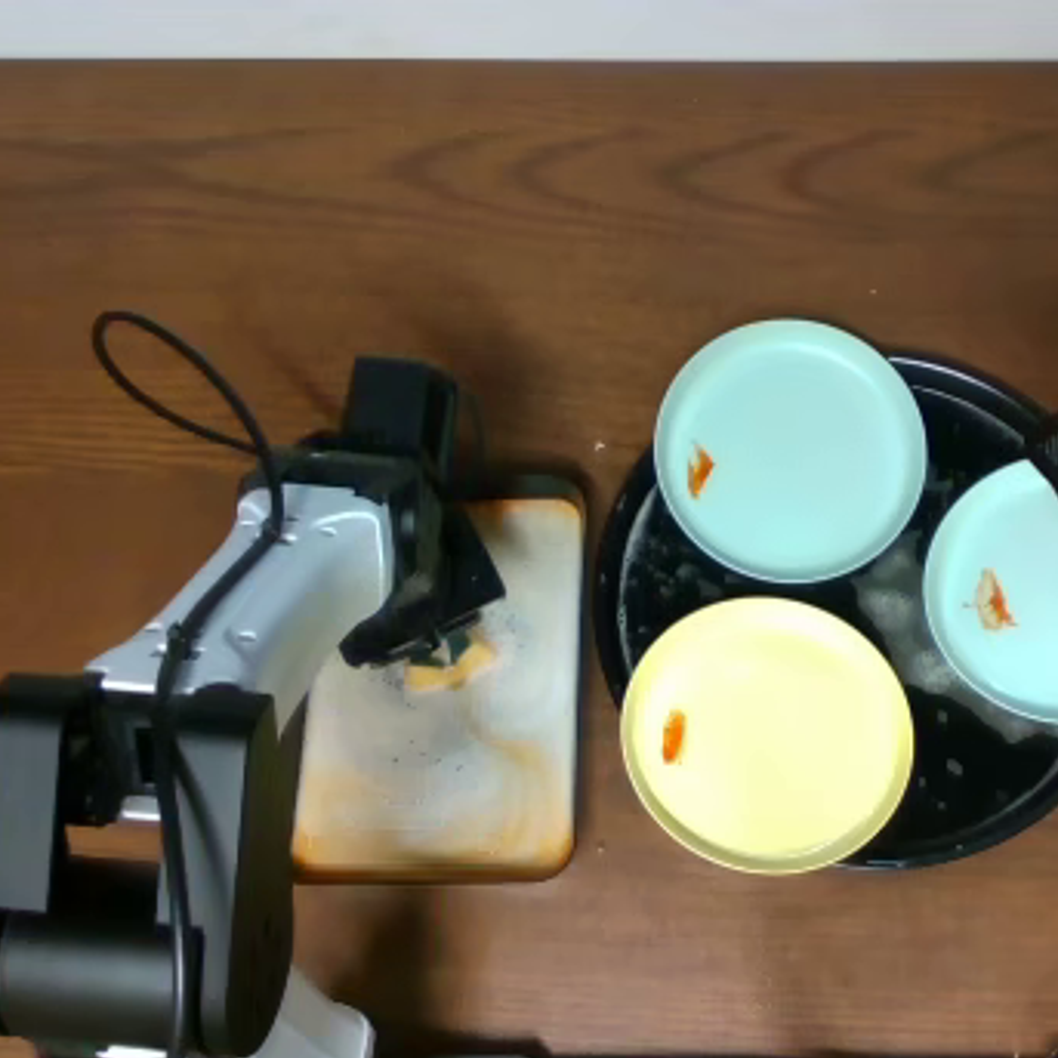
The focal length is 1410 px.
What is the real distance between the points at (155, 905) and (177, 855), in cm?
1.7
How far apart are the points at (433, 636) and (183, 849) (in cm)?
38.7
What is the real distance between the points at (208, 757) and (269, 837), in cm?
4.3
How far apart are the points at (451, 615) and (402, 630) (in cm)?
3.0
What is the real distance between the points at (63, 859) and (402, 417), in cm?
30.4
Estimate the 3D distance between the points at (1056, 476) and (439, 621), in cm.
36.5
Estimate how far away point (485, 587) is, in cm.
83.2
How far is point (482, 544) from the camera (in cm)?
83.8
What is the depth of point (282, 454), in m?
0.672
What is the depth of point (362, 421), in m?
0.725
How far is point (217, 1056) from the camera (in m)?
0.465
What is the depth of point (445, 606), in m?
0.823
